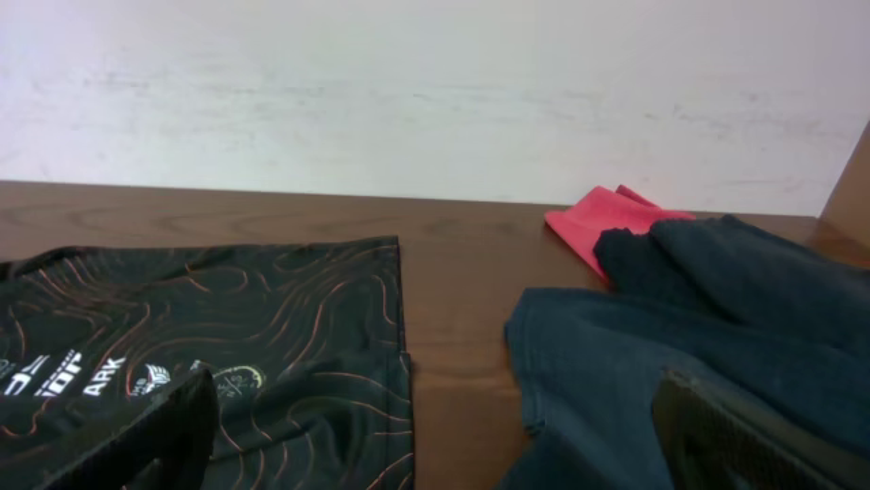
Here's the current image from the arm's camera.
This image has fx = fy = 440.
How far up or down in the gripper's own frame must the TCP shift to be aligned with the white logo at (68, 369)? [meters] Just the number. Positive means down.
0.15
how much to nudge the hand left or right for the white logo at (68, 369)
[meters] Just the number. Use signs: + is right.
-0.27
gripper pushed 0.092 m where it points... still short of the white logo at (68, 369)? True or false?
True.
